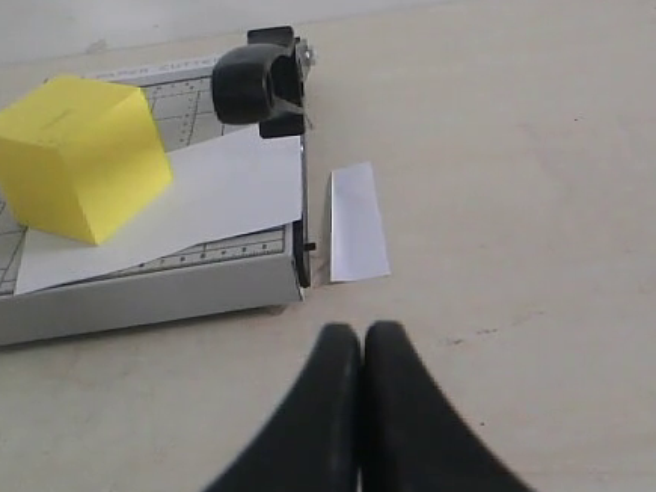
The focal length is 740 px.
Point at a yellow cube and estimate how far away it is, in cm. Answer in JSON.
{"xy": [76, 159], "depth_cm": 36.0}
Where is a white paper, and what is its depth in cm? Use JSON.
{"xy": [237, 181], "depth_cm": 41.2}
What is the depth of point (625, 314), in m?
0.350
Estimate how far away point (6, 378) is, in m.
0.367
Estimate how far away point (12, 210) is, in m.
0.402
